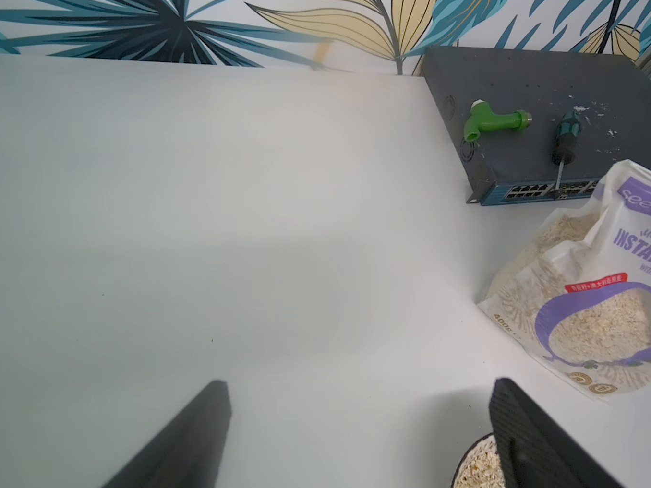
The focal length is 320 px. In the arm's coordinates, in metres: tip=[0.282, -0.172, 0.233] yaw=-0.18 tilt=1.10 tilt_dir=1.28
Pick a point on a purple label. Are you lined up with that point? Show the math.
Purple label: at (645, 199)
Spot straight below the gripper: (304, 434)
Gap right in the picture: about 0.204 m
Gap up in the picture: about 0.115 m
Picture right, in the arm's axes = (cos(yaw), sin(yaw)) = (cos(-0.18), sin(-0.18)) = (0.984, -0.179)
Picture up, in the arm's axes = (-sin(yaw), cos(yaw)) = (0.179, 0.984)
Move = gap right * picture right + gap up * picture up = 0.204 * (0.984, -0.179) + 0.115 * (0.179, 0.984) = (0.221, 0.077) m
Goal = tip + move = (0.282, -0.172) + (0.221, 0.077) = (0.503, -0.095) m
Distance to move = sqrt(0.221^2 + 0.077^2) = 0.234 m
Lined up (within 0.02 m)? 0.234 >= 0.02, so no
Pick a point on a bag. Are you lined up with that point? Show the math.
Bag: at (617, 299)
Spot straight below the gripper: (304, 434)
Gap right in the picture: about 0.227 m
Gap up in the picture: about 0.077 m
Picture right, in the arm's axes = (cos(yaw), sin(yaw)) = (cos(-0.18), sin(-0.18)) = (0.984, -0.179)
Picture up, in the arm's axes = (-sin(yaw), cos(yaw)) = (0.179, 0.984)
Move = gap right * picture right + gap up * picture up = 0.227 * (0.984, -0.179) + 0.077 * (0.179, 0.984) = (0.237, 0.035) m
Goal = tip + move = (0.282, -0.172) + (0.237, 0.035) = (0.519, -0.137) m
Distance to move = sqrt(0.237^2 + 0.035^2) = 0.240 m
Lined up (within 0.02 m)? 0.240 >= 0.02, so no
